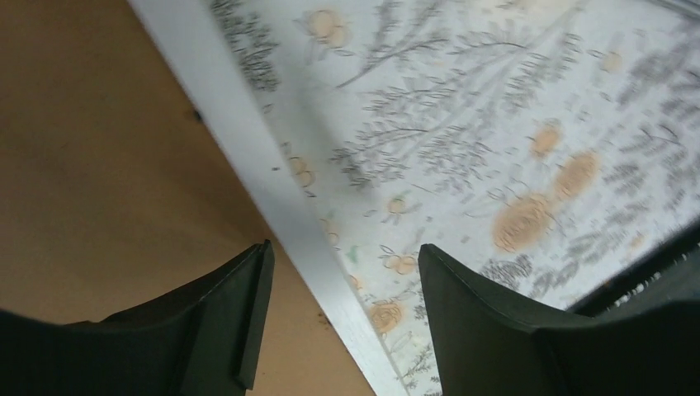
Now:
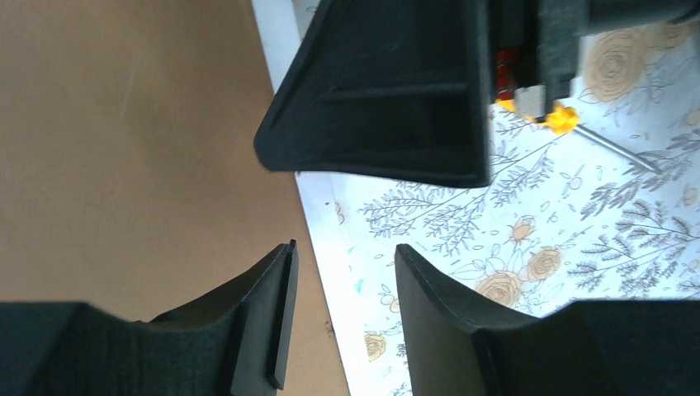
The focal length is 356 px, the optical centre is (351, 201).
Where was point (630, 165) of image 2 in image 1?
[678, 19]
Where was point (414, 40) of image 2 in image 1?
moved
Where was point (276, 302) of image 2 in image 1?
on the gripper
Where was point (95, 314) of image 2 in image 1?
on the gripper
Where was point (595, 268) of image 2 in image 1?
[636, 167]
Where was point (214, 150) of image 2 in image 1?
[81, 121]
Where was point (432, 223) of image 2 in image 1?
[429, 156]
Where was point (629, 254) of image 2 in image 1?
[677, 140]
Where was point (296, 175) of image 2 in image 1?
[222, 131]
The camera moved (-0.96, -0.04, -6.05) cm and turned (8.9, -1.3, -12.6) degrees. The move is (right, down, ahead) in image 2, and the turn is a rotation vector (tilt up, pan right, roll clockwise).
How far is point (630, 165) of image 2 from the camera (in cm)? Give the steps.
Match in image 1: (678, 19)
Lens distortion: small
Without the rotation = (678, 19) rotated by (-8.9, 1.3, 12.6) degrees = (702, 153)
Disparity in x = 702 − 630 = 72 px
Pixels from centre = 702 − 351 = 351 px
Depth = (focal length × move right − pixels from centre × move ahead) / disparity = (356 × (-0.96) − 351 × (-6.05)) / 72 = (-341.76 − (-2123.55)) / 72 = 1781.79 / 72 = 24.7 cm
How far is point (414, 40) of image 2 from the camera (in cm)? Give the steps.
Match in image 1: it moved, so can't triangulate
Depth by eye ≈ 8.9 cm
